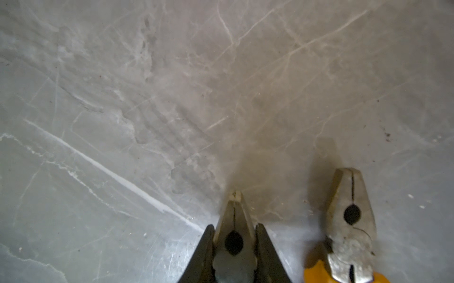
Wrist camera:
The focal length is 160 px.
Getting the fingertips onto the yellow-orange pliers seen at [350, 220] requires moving 2.5 in to the right, 0.5 in up and 0.1 in back.
